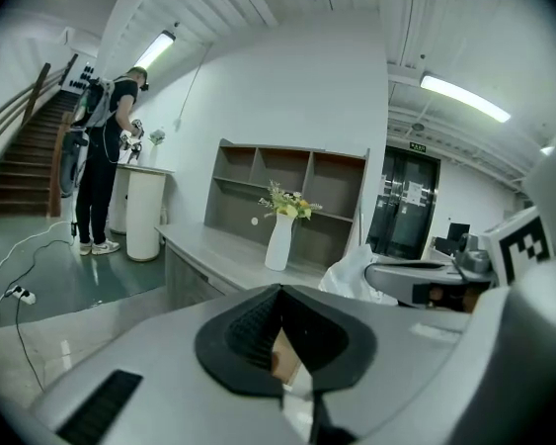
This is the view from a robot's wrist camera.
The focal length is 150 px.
Compare the spot at (229,276) with the spot at (383,316): which one is closer to the camera? spot at (383,316)
Camera distance of the spot at (378,205) in mm? Leave out the unit. 2856
Estimate the distance from the camera to the spot at (151,107). Give it in mm. Leave out the unit. 1601
What's the distance to the spot at (211,214) from the camera position in mm? Leave out the unit. 972
